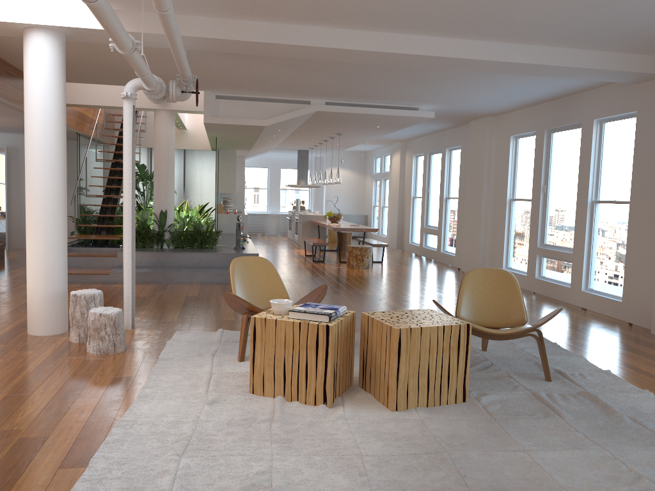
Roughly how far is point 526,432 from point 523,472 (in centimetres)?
51

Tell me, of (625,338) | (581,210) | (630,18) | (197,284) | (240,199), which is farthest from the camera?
(240,199)

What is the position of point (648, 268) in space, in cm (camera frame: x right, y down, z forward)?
(341, 25, 603)

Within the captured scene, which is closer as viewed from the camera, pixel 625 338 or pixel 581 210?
pixel 625 338

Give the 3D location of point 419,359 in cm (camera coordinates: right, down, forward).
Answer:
(57, 70, 348)

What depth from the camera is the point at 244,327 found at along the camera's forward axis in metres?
4.40

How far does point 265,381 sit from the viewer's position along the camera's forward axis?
360 cm

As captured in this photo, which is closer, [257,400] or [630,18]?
[257,400]

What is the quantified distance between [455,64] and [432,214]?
709 cm

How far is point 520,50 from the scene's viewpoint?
214 inches

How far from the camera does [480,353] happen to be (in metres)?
4.78

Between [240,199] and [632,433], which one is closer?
[632,433]

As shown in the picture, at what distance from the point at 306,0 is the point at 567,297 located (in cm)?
518

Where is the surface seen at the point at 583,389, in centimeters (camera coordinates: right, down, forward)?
(178, 100, 395)

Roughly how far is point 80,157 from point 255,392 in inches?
324

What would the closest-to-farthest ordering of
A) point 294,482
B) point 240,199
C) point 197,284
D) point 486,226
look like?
point 294,482, point 197,284, point 486,226, point 240,199

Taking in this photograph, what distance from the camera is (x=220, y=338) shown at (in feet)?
16.4

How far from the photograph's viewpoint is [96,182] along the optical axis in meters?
11.7

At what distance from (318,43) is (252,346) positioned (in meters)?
2.89

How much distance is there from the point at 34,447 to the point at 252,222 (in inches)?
606

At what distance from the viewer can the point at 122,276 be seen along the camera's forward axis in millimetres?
7895

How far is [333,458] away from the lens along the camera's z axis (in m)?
2.79

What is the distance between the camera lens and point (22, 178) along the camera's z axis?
11.6 metres
